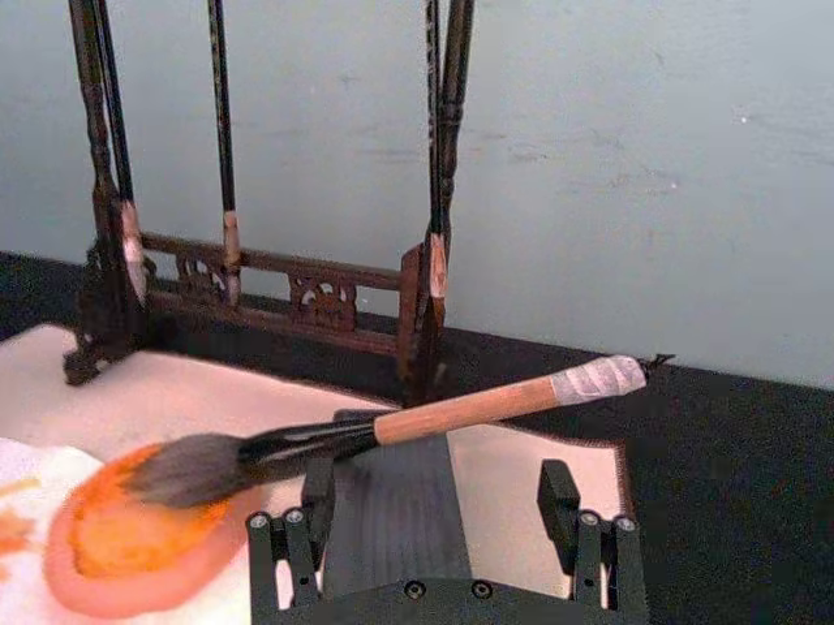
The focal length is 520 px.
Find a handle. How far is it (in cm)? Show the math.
Pixel: (613, 376)
Opposite edges: (374, 426), (643, 369)
Size in pixels = √((643 − 374)² + (426 − 369)²) = 275 px
True size ≈ 11.1 cm
Distance from the camera = focal length × true size / size in pixels = 520 × 11.1 / 275 = 21.0 cm
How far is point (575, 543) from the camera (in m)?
0.136
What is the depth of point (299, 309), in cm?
35.8
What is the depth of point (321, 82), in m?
0.456
